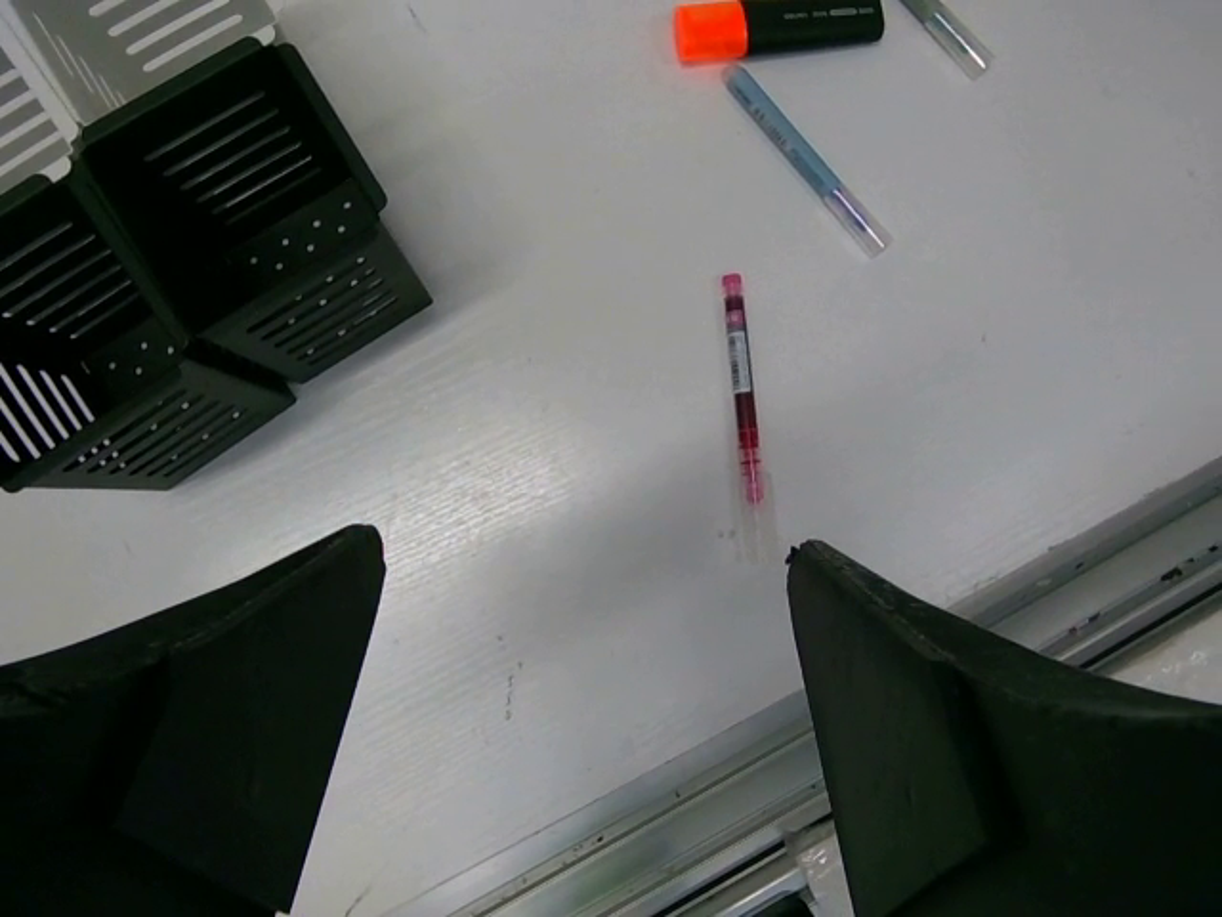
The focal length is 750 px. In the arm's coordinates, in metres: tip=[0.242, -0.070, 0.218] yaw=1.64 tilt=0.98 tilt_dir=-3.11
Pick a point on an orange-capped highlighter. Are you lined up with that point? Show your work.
Orange-capped highlighter: pixel (718, 37)
Spot straight below the gripper: (573, 543)
Gap right in the picture ~ 0.067 m
Gap up in the picture ~ 0.246 m
Picture right, in the arm's axes = (cos(yaw), sin(yaw)) = (cos(1.64), sin(1.64)) = (-0.069, 0.998)
Picture up, in the arm's axes = (-sin(yaw), cos(yaw)) = (-0.998, -0.069)
Move = gap right * picture right + gap up * picture up = 0.067 * (-0.069, 0.998) + 0.246 * (-0.998, -0.069) = (-0.250, 0.050) m
Target = tip + move = (0.242, -0.070) + (-0.250, 0.050) = (-0.008, -0.020) m
Distance to move = sqrt((-0.250)**2 + 0.050**2) = 0.255 m
Lined up (within 0.02 m)? 0.255 >= 0.02, so no
